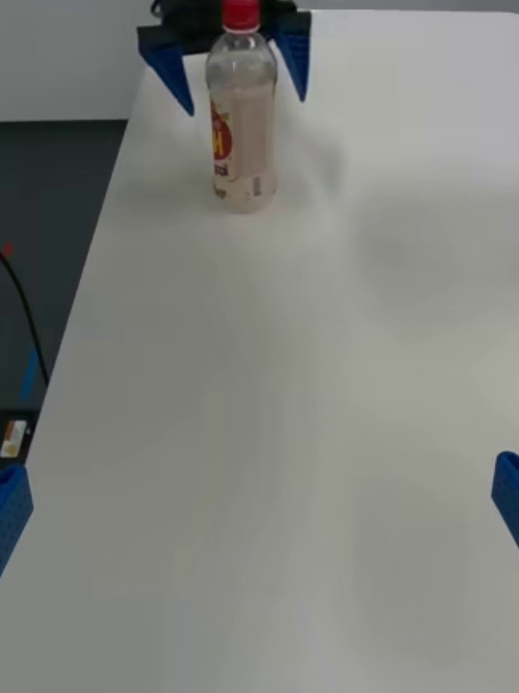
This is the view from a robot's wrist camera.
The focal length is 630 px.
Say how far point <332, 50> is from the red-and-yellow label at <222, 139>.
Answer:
approx. 38.8 cm
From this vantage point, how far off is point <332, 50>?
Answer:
approx. 81.8 cm
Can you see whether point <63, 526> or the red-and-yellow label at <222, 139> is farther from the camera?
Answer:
the red-and-yellow label at <222, 139>
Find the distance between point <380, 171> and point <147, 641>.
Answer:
approx. 49.0 cm
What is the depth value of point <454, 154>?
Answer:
approx. 67.6 cm
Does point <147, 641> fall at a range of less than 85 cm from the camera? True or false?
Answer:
true
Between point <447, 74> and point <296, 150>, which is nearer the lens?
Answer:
point <296, 150>
